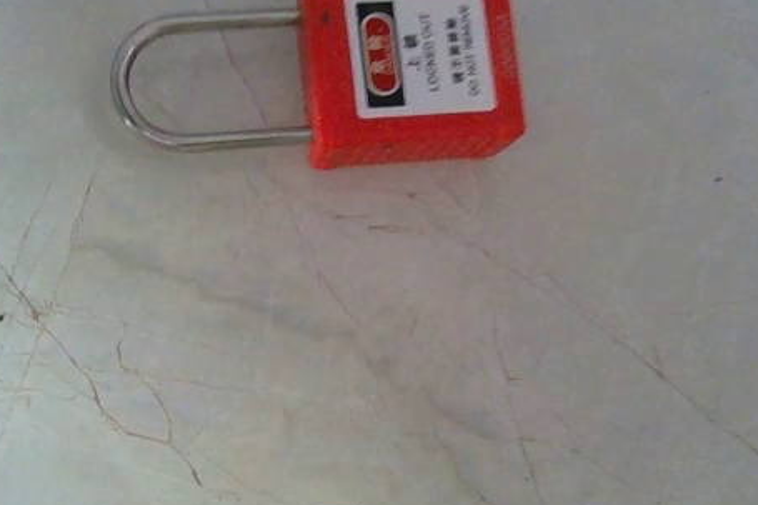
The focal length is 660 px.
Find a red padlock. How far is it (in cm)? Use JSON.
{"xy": [410, 69], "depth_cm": 13.6}
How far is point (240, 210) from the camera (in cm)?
15.0
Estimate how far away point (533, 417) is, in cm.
15.7
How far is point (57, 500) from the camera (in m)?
0.141
